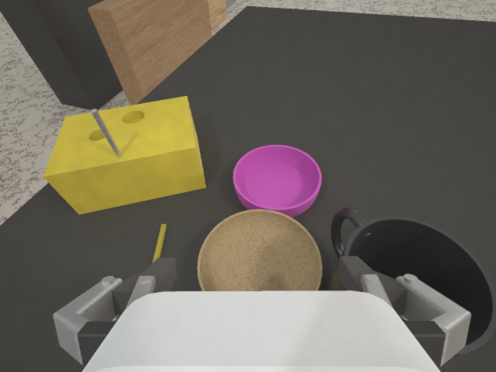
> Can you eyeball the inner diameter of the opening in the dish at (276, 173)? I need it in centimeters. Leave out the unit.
10.7
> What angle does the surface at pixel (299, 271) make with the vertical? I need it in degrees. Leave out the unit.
55
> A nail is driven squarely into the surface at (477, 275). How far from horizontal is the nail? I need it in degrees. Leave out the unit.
0
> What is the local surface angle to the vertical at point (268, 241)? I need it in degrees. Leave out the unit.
59
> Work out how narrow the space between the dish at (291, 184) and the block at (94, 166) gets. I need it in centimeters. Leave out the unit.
4.2
